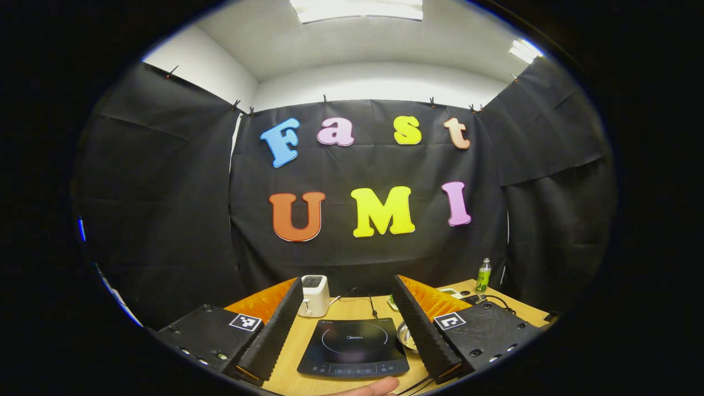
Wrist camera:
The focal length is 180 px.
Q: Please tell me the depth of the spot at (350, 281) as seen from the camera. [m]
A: approx. 0.853m
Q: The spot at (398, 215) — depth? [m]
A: approx. 0.941m
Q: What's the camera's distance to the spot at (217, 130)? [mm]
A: approx. 804mm
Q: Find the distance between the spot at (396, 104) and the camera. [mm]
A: approx. 1126mm
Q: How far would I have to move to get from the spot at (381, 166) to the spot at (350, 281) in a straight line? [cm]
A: approx. 75.2cm
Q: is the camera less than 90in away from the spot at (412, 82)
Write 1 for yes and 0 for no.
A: 1
